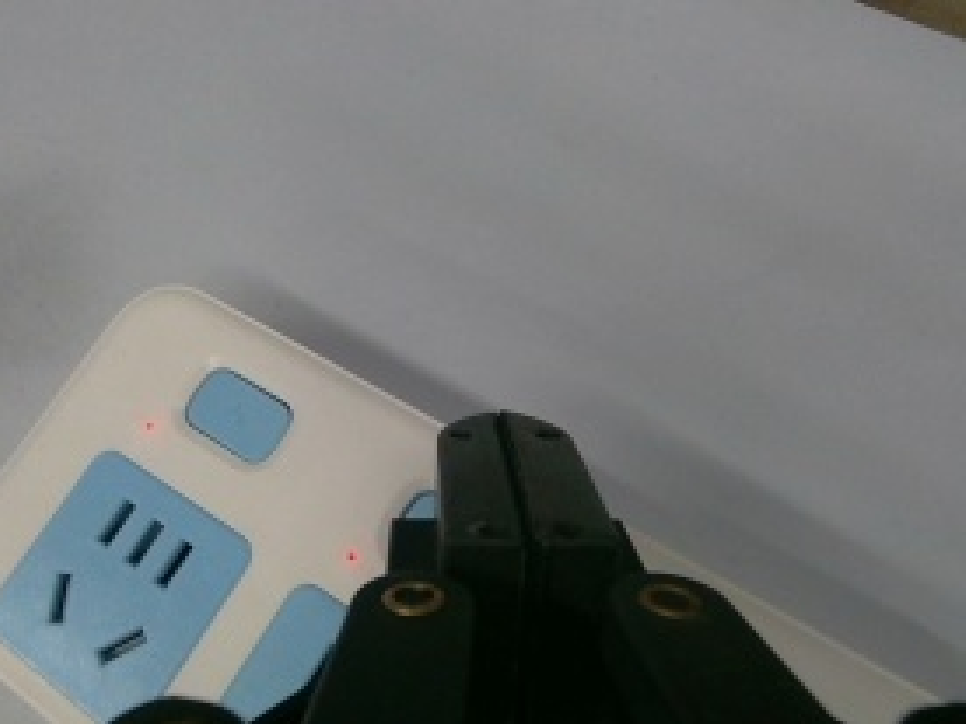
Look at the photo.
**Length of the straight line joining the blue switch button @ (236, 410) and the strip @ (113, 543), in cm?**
2.8 centimeters

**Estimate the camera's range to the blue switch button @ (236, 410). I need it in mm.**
124 millimeters

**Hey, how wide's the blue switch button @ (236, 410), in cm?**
1.1 centimeters

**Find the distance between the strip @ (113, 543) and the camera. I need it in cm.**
12.0 centimeters

